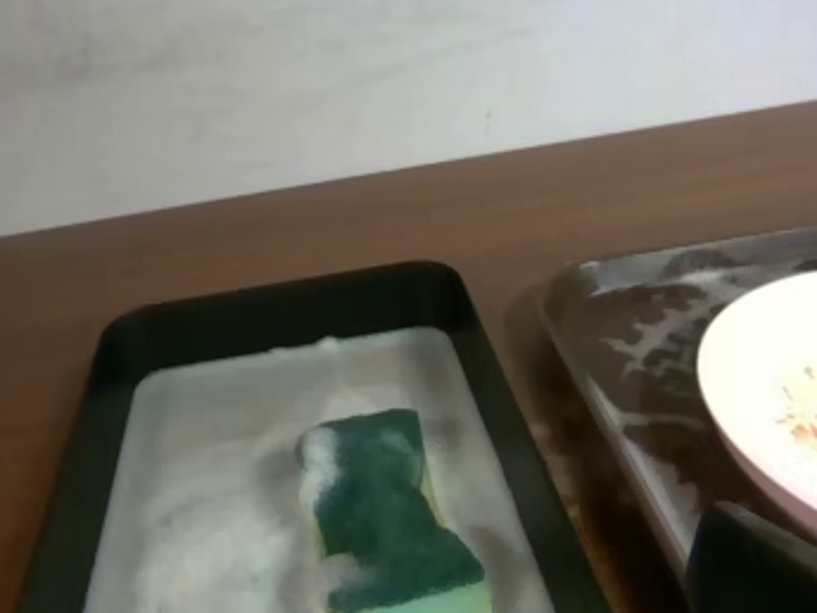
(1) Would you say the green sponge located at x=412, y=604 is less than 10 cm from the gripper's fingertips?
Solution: no
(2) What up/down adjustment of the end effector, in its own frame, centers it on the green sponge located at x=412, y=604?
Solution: down by 12.9 cm
